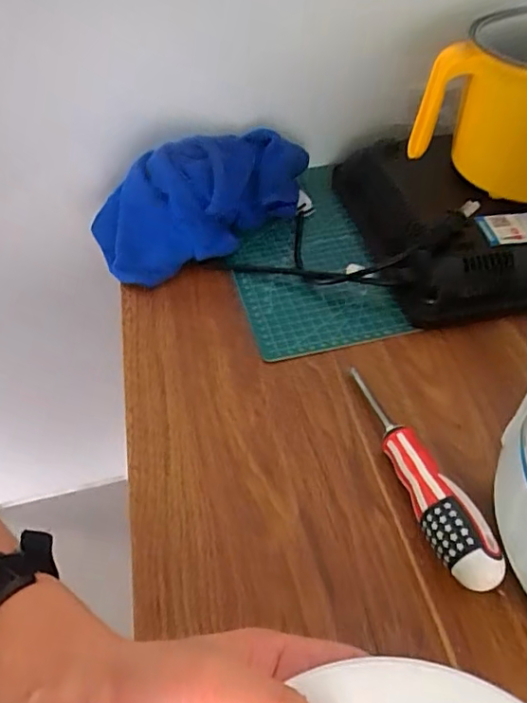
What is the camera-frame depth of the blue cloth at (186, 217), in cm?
57.7
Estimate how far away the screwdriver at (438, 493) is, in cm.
37.8
